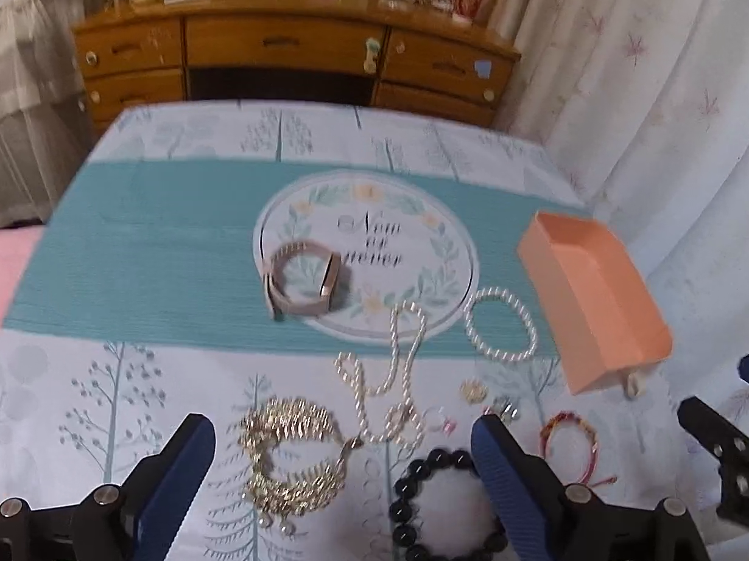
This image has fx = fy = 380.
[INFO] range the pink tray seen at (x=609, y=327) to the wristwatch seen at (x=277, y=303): 13.5 inches
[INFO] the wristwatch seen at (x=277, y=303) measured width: 2.4 inches
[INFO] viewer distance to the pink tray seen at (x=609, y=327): 13.1 inches
